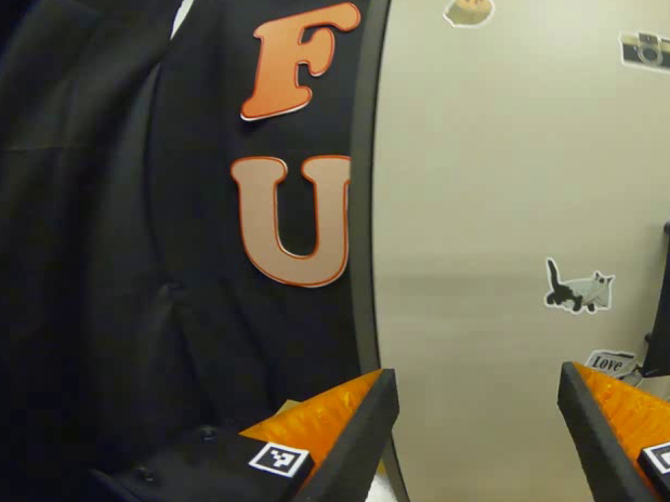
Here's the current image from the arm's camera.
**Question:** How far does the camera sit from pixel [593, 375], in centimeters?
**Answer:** About 10.5 cm.

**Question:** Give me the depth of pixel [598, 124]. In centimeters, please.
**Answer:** About 17.3 cm.

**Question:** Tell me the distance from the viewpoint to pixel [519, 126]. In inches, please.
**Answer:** About 7.7 in.

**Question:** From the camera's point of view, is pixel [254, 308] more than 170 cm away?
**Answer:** No.

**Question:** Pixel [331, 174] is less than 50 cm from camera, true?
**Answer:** No.

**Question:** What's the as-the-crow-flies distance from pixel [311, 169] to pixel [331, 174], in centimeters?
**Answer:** About 5.4 cm.

